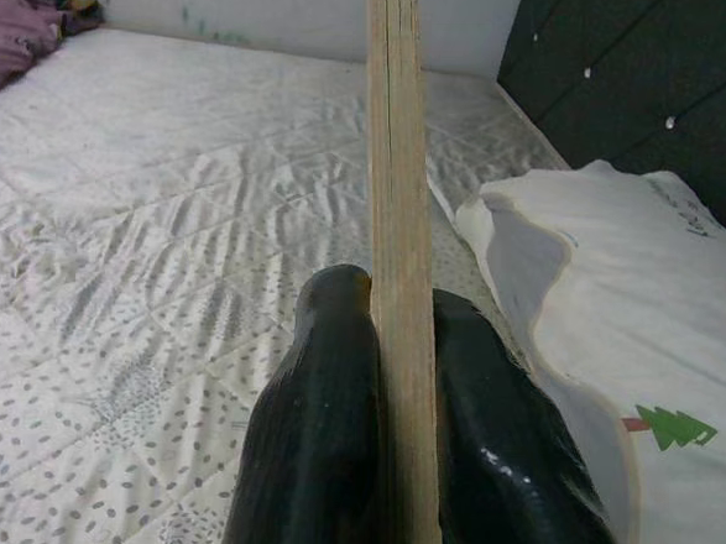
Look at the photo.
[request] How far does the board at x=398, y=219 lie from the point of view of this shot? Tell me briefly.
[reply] From the lens, the board at x=398, y=219 is about 7.7 cm away.
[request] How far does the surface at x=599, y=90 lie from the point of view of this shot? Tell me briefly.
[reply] From the lens, the surface at x=599, y=90 is about 95.6 cm away.
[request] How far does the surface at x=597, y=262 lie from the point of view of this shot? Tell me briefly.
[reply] From the lens, the surface at x=597, y=262 is about 51.3 cm away.
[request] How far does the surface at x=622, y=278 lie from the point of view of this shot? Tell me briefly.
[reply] From the lens, the surface at x=622, y=278 is about 49.0 cm away.
